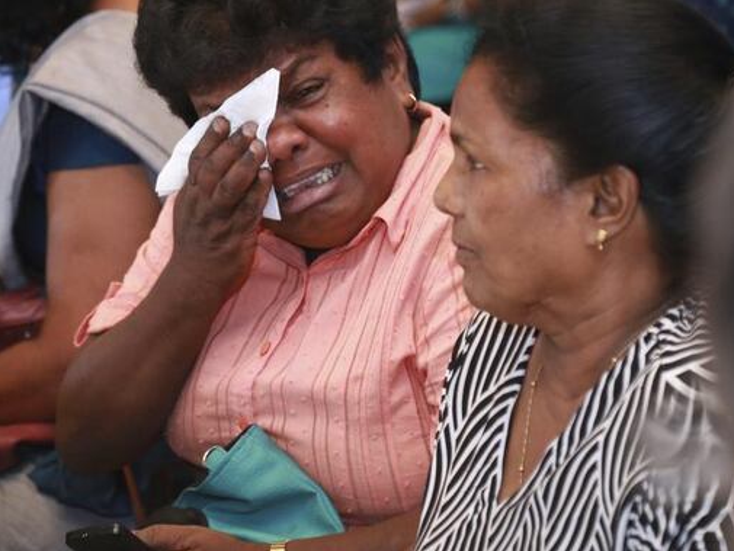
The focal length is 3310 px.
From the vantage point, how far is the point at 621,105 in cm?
278

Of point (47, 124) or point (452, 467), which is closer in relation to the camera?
point (452, 467)

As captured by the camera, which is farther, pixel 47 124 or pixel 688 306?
pixel 47 124

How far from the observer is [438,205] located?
3110 mm

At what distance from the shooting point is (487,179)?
298 cm

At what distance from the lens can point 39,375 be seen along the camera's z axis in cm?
460

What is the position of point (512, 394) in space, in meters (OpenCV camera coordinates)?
(0.14, 0.12, 3.21)

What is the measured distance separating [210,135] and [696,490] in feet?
4.43

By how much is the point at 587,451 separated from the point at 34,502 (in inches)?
70.6

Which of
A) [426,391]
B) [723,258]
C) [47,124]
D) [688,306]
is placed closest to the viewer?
[723,258]

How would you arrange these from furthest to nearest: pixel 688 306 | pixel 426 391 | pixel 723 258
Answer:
pixel 426 391 > pixel 688 306 > pixel 723 258

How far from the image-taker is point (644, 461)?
2663mm

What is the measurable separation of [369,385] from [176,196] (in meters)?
0.49

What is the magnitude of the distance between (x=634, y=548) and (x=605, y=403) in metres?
0.22

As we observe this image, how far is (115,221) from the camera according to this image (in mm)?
4470

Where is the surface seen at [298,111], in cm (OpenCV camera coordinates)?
(-8, -19, 383)

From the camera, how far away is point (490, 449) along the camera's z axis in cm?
317

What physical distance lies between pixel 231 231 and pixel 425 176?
0.24m

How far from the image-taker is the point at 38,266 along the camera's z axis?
16.1ft

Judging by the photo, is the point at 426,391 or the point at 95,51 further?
the point at 95,51

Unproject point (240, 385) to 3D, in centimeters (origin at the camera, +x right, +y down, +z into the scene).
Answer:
(-15, 13, 392)

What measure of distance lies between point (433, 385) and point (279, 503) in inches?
11.1

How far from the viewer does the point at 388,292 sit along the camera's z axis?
3786mm
